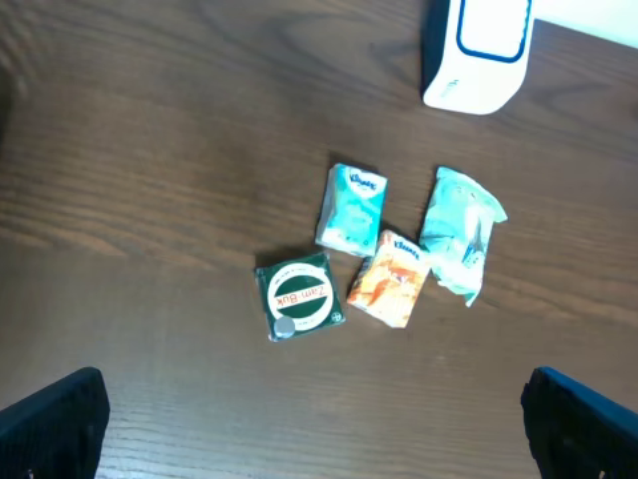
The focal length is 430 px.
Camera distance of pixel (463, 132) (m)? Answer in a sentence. Looking through the camera, pixel (463, 132) is about 0.462 m away.
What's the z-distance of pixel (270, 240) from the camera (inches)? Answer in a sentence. Pixel (270, 240) lies at roughly 15.3 in from the camera.
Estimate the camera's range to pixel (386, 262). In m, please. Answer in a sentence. Pixel (386, 262) is at a depth of 0.380 m.
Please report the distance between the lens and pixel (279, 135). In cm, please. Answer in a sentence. Looking through the camera, pixel (279, 135) is about 41.2 cm away.
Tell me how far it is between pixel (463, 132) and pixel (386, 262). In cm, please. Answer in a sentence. Measured in 3D, the distance from pixel (463, 132) to pixel (386, 262) is 18.4 cm.
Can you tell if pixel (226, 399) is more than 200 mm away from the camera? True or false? True
